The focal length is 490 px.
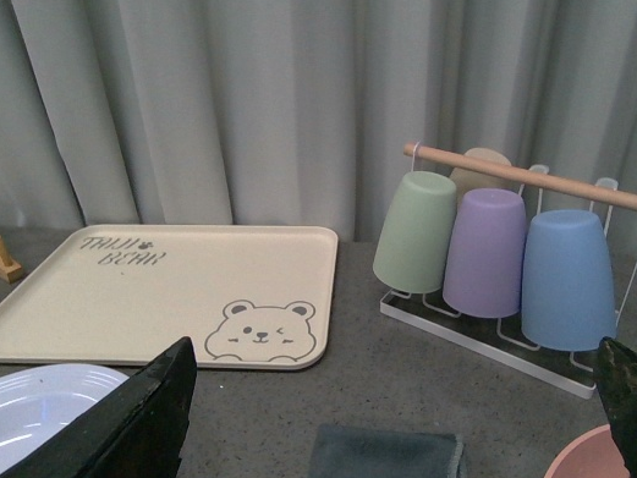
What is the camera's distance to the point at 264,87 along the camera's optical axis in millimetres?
599

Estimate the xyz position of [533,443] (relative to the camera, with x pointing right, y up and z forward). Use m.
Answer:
(0.178, -0.169, 0.390)

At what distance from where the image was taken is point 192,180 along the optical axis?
67.7 cm

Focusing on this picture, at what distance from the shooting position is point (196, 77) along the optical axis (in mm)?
601

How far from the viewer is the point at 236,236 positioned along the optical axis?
2.294 ft

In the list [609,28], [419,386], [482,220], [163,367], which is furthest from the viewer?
[609,28]

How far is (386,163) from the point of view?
0.651 meters

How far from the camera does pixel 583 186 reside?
419mm

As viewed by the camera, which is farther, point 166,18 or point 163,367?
point 166,18

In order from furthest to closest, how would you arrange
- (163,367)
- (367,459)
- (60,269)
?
(60,269) > (367,459) > (163,367)

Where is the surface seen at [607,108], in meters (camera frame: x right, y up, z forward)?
(0.347, 0.158, 0.563)

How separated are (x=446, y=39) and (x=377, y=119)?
12.7cm

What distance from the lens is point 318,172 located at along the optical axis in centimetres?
65.4

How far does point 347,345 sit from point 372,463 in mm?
147

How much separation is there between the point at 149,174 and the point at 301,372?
0.380m

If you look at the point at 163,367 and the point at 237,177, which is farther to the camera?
the point at 237,177

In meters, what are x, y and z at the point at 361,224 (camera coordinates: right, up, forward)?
(0.063, 0.021, 0.709)

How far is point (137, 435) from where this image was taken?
0.256ft

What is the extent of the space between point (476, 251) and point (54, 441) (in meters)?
0.398

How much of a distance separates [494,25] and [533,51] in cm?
5.6

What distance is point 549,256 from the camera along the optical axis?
38.8 centimetres

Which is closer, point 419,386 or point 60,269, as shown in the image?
point 419,386

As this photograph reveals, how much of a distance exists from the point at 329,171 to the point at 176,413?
0.578 meters
